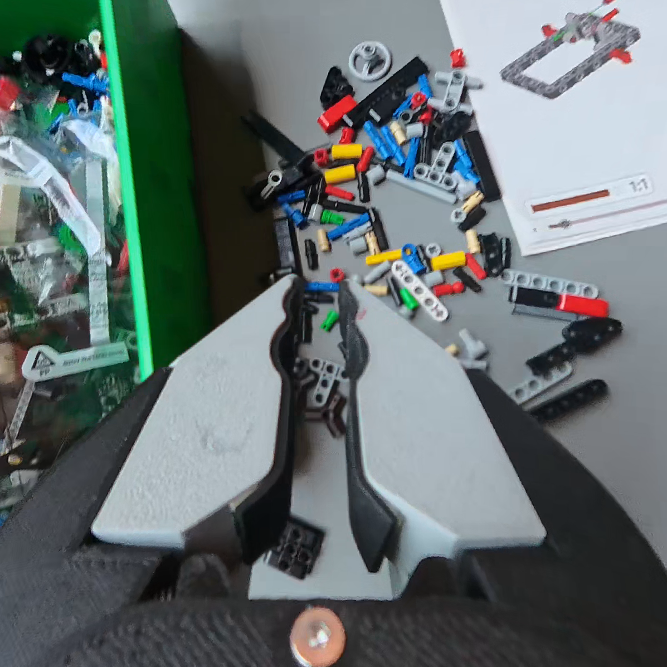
The camera sees pixel (543, 379) at a depth of 22.4 centimeters.
Pixel (316, 333) lies at roughly 24.2 centimeters from the camera.
In this image, the depth of pixel (436, 259) is roughly 23.3 centimeters.
Along the camera's viewing axis, pixel (413, 150) is 23.9 centimeters out.
A straight line from pixel (436, 259) to pixel (413, 150) would be 6.1 centimeters long.
The straight-line distance between pixel (469, 243) and pixel (257, 91) is 15.2 centimeters.
Relative to the camera, pixel (257, 91) sits at a depth of 25.9 centimeters.
